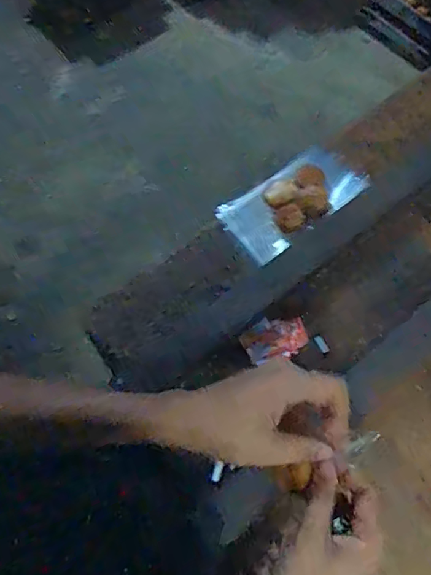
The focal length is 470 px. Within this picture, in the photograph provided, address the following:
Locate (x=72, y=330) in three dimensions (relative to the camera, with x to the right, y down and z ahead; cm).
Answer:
(-18.7, 5.4, 72.2)

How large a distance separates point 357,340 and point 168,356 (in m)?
0.272

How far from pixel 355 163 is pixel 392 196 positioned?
0.278ft

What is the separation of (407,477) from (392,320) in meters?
0.205

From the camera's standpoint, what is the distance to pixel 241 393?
40.6 centimetres

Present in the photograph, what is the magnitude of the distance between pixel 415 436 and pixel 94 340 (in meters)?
0.462

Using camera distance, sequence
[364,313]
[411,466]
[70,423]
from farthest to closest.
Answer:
[364,313]
[411,466]
[70,423]

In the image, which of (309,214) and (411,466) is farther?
(309,214)

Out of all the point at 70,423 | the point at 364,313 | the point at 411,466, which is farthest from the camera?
the point at 364,313

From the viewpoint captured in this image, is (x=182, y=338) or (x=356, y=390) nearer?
(x=356, y=390)

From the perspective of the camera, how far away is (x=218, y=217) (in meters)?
0.772

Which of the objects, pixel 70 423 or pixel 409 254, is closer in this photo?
pixel 70 423

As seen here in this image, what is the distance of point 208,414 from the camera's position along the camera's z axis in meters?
0.409

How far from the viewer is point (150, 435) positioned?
414 mm

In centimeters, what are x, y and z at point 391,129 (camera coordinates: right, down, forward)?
(30.4, -27.3, 74.3)

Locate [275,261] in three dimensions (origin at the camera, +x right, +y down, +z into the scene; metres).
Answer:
(0.097, -0.042, 0.712)

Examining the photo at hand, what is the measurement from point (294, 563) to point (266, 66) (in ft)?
5.238

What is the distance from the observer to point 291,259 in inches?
27.82

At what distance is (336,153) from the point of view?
2.436ft

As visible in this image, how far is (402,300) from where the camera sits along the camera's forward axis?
2.153 ft

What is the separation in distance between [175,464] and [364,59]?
5.466ft

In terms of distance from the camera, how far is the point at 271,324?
2.295 ft

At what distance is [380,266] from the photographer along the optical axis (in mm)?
672
